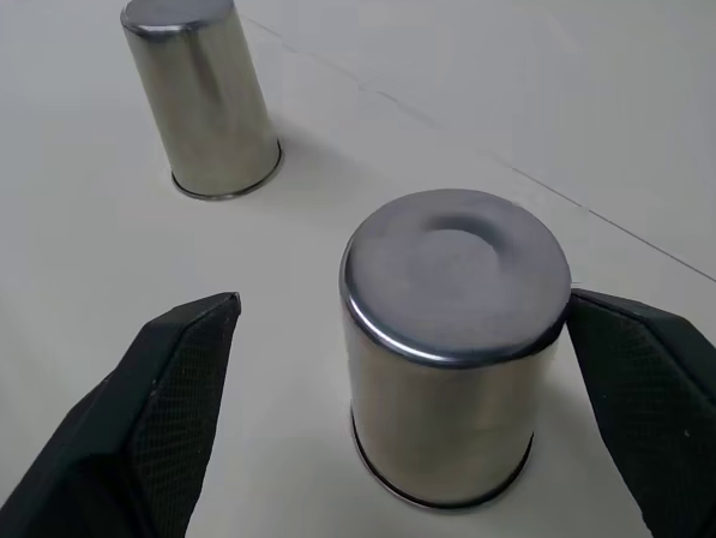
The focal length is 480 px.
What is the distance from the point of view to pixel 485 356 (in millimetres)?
87

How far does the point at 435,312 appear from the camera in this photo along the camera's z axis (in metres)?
0.09

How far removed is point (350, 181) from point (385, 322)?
149 mm

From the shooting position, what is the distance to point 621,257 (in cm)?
19.4

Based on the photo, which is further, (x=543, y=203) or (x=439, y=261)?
(x=543, y=203)

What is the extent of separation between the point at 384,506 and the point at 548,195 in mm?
155

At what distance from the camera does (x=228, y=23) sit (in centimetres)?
18.2

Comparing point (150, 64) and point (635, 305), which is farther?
point (150, 64)

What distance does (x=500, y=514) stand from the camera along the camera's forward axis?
13.4 cm

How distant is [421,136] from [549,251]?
166 mm

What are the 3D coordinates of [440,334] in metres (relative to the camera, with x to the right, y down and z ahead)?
(0.016, 0.012, 0.090)

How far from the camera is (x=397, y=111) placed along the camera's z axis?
267 millimetres

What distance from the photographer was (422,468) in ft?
0.41

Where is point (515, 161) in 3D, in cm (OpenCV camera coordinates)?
(7.9, -5.4, 23.6)

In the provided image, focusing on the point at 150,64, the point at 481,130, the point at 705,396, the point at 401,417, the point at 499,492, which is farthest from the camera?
the point at 481,130

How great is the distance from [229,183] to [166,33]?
0.226 ft

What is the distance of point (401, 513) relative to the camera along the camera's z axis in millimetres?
136

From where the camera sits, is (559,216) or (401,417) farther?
(559,216)

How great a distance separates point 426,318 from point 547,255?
1.19 inches

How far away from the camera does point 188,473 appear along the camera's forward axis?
71 millimetres

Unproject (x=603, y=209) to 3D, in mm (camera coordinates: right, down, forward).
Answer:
(110, -27, 212)

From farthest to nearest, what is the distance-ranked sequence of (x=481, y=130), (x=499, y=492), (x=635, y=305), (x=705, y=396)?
(x=481, y=130), (x=499, y=492), (x=635, y=305), (x=705, y=396)
